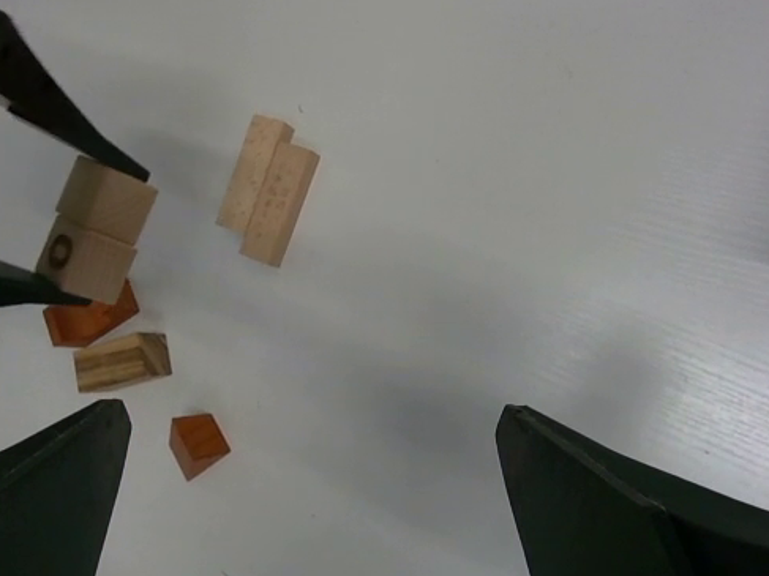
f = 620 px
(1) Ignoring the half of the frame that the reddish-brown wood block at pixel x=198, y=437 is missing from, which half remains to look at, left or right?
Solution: left
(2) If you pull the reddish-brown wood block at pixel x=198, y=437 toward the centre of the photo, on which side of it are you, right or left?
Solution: right
